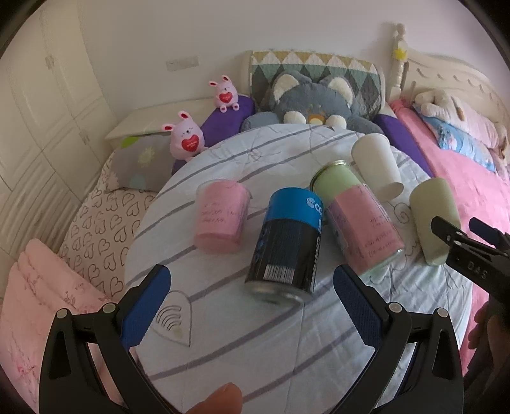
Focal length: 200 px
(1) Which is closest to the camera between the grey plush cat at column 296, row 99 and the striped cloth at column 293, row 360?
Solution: The striped cloth is nearer the lens.
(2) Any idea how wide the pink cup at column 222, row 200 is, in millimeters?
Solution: I'd put it at 55 mm.
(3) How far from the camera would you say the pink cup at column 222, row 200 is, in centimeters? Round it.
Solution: Depth: 21 cm.
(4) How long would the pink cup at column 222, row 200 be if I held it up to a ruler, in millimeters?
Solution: Around 84 mm, longest side.
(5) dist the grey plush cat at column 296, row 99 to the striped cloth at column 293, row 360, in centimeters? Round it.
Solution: Approximately 86 cm.
